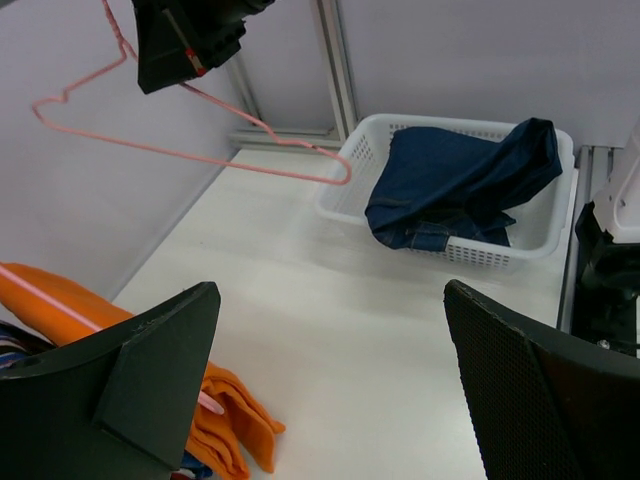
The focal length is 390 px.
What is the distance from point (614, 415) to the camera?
0.058 metres

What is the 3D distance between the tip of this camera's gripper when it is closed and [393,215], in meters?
0.364

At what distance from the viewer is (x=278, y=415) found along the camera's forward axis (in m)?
0.520

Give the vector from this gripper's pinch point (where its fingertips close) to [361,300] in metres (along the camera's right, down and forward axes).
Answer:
(0.055, 0.073, 0.457)

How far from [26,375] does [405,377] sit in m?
0.507

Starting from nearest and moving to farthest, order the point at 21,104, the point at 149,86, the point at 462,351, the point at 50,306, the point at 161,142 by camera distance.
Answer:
the point at 462,351 → the point at 50,306 → the point at 149,86 → the point at 21,104 → the point at 161,142

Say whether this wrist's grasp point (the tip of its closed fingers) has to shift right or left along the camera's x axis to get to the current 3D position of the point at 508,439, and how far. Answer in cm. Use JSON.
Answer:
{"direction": "right", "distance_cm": 4.4}

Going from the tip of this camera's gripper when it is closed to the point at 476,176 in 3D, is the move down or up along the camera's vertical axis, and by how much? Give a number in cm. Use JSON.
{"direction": "up", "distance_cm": 10.6}

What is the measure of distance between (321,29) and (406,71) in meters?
0.184

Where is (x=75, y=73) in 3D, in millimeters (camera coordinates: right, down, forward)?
(-390, -261, 603)

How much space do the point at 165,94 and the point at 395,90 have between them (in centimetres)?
44.9

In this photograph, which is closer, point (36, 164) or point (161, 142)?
point (36, 164)

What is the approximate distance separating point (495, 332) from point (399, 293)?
1.663 feet

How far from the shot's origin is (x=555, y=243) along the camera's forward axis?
476mm

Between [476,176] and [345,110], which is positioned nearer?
[476,176]

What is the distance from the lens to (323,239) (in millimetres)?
701

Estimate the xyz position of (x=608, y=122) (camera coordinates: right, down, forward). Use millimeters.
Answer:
(480, -200, 653)

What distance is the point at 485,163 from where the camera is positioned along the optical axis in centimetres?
51.6

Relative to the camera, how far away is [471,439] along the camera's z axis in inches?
17.88

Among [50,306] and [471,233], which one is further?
[471,233]

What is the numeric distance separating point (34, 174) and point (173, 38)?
0.443 m

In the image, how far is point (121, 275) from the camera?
754 millimetres

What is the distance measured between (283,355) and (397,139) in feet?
1.302

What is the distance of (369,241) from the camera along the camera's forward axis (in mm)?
656

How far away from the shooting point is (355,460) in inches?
18.37

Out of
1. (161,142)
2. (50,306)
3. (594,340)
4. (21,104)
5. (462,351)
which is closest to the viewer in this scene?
(462,351)

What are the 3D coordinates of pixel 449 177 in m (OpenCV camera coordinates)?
(0.172, -0.087, 0.538)
